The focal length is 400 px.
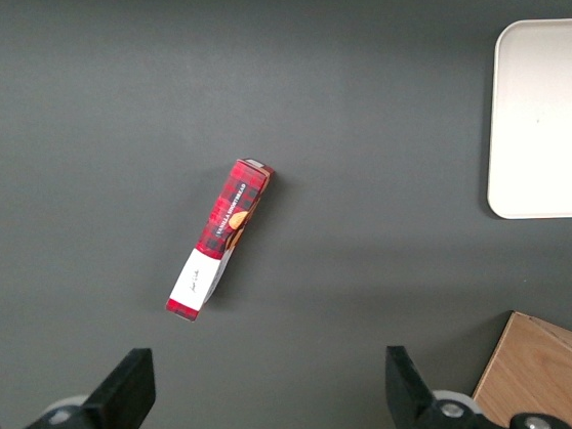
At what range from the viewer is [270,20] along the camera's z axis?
21.03 inches

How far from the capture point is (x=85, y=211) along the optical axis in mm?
572

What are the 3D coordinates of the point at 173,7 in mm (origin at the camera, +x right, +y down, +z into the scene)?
(-148, -274, 533)

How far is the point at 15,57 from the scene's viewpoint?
1.791 ft

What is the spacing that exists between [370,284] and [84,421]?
0.517 m

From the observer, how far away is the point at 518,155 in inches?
21.71

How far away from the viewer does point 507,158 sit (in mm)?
552

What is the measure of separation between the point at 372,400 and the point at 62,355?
1.581 ft

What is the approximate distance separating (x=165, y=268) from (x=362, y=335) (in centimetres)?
30.8

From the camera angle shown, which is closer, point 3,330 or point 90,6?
point 90,6

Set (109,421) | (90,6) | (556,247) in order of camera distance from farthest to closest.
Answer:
(556,247), (90,6), (109,421)

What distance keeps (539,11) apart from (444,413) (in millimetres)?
617

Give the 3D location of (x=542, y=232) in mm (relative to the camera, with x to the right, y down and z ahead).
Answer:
(375, 27, 567)

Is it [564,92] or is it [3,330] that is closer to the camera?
[564,92]

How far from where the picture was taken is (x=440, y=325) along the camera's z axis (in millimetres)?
588

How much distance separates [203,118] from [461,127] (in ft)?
1.178

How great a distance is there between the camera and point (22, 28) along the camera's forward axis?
53.9 centimetres

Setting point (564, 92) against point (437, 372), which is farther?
point (437, 372)

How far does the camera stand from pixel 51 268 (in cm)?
58.4

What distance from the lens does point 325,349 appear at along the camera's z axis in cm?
59.5

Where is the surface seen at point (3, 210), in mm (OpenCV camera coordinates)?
(-403, -6, 574)

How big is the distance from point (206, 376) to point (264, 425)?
122 millimetres

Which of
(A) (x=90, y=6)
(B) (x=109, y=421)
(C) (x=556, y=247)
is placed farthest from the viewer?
(C) (x=556, y=247)
